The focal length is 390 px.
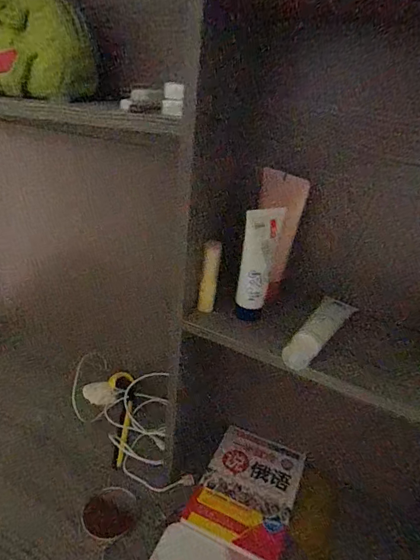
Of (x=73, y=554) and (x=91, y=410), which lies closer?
(x=73, y=554)

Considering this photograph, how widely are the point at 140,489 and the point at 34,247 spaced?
0.572 meters

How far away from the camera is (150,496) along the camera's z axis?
480 mm

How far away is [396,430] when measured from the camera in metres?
0.521

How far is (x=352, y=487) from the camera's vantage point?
488 mm

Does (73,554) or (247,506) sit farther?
(247,506)

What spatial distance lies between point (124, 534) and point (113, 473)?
84 millimetres

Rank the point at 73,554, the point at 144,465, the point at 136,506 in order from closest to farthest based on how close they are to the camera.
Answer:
1. the point at 73,554
2. the point at 136,506
3. the point at 144,465

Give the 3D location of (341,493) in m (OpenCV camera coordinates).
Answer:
(0.170, 0.277, 0.485)

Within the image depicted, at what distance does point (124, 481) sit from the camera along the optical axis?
0.496 metres

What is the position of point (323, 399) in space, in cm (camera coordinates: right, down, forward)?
(17.5, 18.7, 59.4)

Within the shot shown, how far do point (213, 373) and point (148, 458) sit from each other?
0.585 ft

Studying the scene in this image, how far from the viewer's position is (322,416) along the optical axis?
1.893 feet

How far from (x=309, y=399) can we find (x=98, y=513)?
1.130 ft

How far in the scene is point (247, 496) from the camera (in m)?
0.481

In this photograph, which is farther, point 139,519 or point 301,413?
point 301,413

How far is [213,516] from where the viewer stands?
455mm

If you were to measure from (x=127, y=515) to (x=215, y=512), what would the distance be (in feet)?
0.357

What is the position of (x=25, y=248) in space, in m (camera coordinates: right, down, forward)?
(-0.405, -0.066, 0.842)

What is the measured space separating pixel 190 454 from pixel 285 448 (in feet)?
0.461

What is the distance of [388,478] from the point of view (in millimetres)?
483

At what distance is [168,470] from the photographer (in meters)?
0.511

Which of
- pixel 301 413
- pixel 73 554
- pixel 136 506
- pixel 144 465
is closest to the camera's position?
pixel 73 554
